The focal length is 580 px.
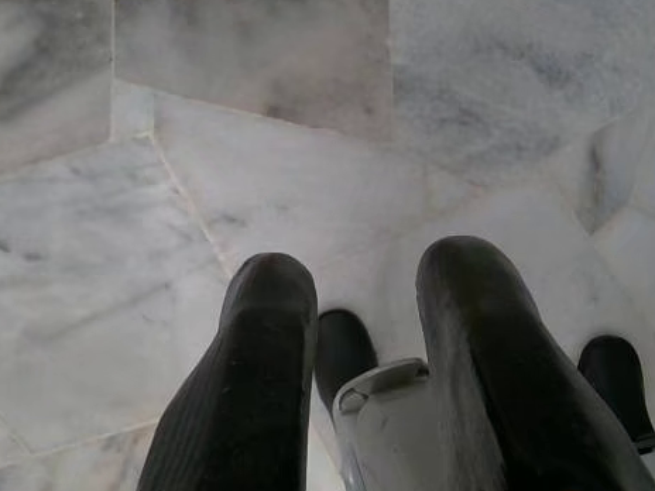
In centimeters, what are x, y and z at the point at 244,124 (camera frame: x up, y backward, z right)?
(13.6, -64.9, -9.3)

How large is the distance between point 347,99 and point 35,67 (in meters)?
0.36

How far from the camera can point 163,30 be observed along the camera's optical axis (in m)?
0.65

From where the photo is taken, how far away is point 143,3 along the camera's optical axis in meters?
0.65

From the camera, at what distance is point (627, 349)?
0.64 m

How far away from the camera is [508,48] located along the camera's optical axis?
65.8 centimetres

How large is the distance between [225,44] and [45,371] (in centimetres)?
42.5

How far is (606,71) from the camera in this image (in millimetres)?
660

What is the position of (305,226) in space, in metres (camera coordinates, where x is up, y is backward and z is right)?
(0.021, -0.648, -0.025)

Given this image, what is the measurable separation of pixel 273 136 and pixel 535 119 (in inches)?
11.87

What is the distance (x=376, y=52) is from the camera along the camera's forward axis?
0.65m

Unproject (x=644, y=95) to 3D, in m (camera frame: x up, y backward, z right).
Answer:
(0.174, -0.660, 0.368)

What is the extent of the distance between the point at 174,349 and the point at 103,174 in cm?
21.4

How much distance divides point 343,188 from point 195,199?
0.17 m

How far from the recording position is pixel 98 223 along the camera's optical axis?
648mm

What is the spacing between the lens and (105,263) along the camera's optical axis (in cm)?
64.8

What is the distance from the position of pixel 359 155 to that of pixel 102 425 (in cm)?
42.3

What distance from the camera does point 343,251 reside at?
2.125ft
